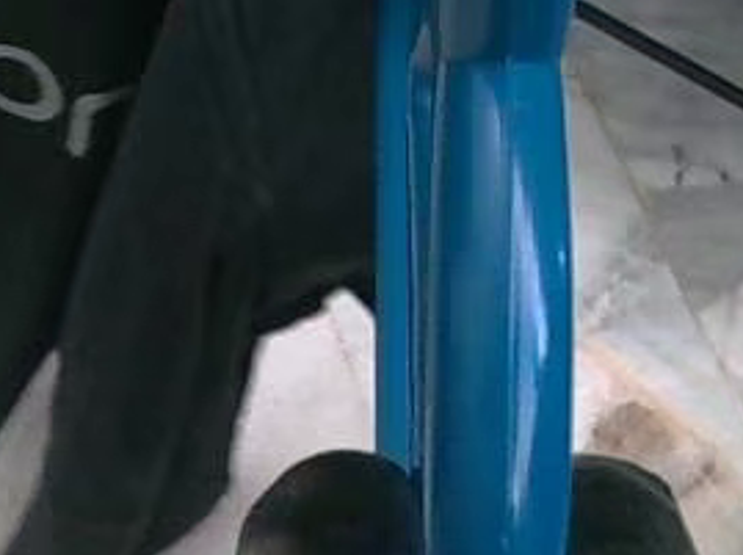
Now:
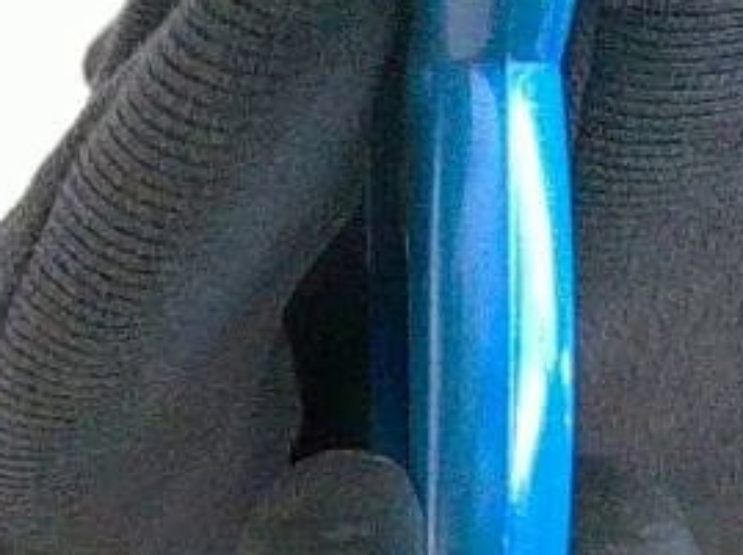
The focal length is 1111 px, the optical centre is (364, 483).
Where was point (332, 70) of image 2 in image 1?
moved
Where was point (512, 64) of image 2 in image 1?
moved
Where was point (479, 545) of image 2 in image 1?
moved
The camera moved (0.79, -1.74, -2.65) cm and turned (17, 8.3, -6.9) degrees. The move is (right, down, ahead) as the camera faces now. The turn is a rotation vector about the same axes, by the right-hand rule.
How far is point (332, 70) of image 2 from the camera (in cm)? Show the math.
Match in image 1: it moved, so can't triangulate
Estimated depth: about 8.8 cm
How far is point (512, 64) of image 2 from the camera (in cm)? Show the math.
Match in image 1: it moved, so can't triangulate
Estimated depth: about 6.9 cm
